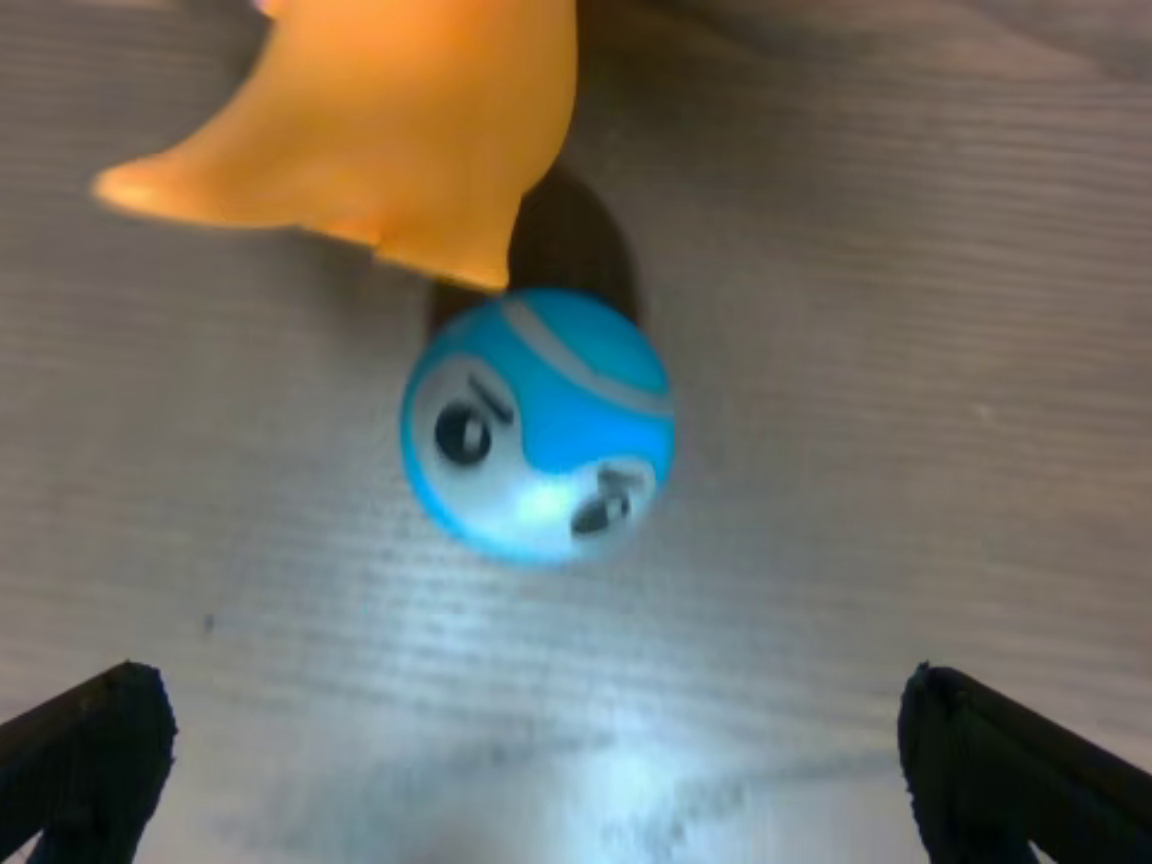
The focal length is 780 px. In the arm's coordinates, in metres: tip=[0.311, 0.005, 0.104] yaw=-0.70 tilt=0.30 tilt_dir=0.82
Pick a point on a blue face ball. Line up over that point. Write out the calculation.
Blue face ball: pixel (538, 421)
Going straight down, the gripper lands at: (516, 557)
Offset right in the image ≈ 0.005 m
Offset up in the image ≈ 0.029 m
Image right, in the arm's axes = (cos(yaw), sin(yaw)) = (cos(-0.70), sin(-0.70)) = (0.765, -0.644)
Image up, in the arm's axes = (-sin(yaw), cos(yaw)) = (0.644, 0.765)
Move = offset right × image right + offset up × image up = 0.005 × (0.765, -0.644) + 0.029 × (0.644, 0.765) = (0.023, 0.019) m
Target = tip + move = (0.311, 0.005) + (0.023, 0.019) = (0.334, 0.024) m
Length of the move = √(0.023² + 0.019²) = 0.030 m
Lined up before the move (within 0.02 m)? 0.030 ≥ 0.02, so no
